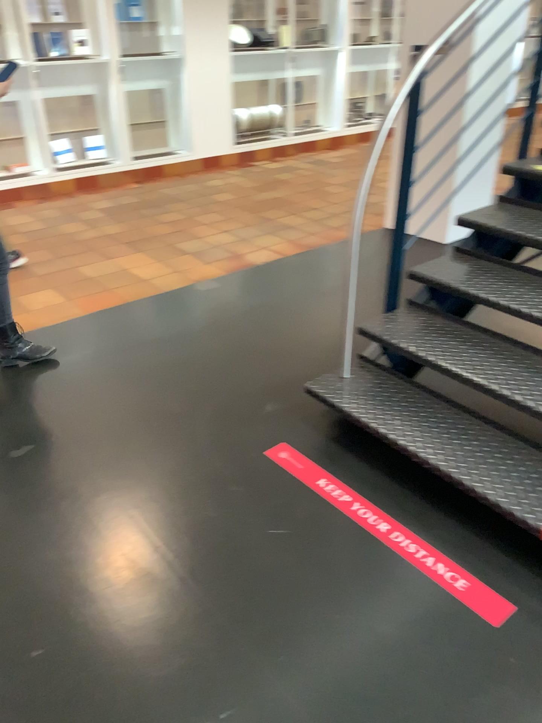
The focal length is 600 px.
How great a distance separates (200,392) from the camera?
2699 mm

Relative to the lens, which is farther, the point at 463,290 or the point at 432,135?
the point at 432,135

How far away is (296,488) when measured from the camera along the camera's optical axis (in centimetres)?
213

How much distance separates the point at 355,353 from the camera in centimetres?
253

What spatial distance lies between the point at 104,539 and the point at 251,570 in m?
0.49

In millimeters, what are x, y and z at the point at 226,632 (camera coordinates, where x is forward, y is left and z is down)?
(1622, 119, 755)

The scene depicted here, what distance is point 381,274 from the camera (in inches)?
150

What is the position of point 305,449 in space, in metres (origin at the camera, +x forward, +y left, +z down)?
(2.33, -0.14, 0.37)

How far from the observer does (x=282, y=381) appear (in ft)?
9.13

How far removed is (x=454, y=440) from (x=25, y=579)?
1.44 meters

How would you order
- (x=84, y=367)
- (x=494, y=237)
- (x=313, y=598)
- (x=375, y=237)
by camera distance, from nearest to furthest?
(x=313, y=598) → (x=494, y=237) → (x=84, y=367) → (x=375, y=237)

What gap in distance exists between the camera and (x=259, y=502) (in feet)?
6.80

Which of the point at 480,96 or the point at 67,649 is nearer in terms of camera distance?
the point at 67,649

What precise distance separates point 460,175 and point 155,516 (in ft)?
10.7

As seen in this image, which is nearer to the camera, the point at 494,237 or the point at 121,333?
the point at 494,237

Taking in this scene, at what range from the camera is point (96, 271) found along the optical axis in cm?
401

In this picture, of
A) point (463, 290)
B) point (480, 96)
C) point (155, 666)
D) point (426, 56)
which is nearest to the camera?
point (155, 666)

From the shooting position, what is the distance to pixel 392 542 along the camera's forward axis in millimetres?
1905

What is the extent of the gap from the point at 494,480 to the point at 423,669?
2.06 ft

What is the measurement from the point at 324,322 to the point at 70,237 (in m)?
2.32

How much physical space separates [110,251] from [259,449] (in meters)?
2.54

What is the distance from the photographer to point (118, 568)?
1.82 m

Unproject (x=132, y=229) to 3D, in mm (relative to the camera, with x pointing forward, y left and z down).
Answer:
(4762, 1091, -992)
